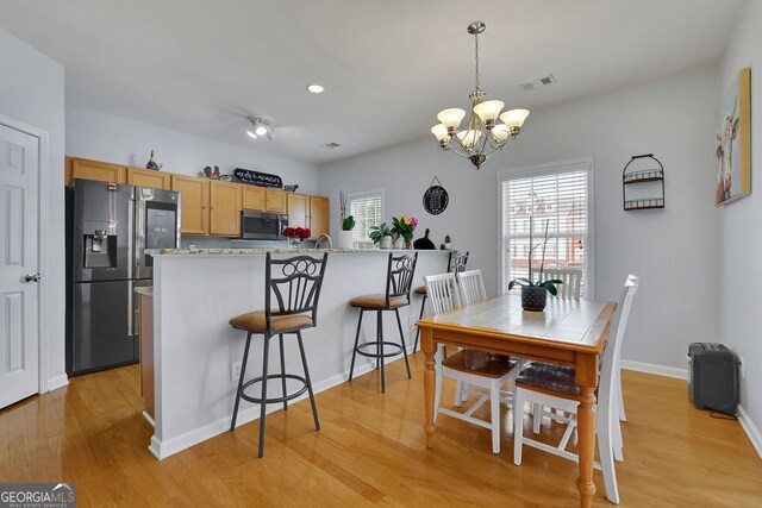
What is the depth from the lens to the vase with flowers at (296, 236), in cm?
271.9
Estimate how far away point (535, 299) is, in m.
2.307
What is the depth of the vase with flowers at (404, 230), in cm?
376.5
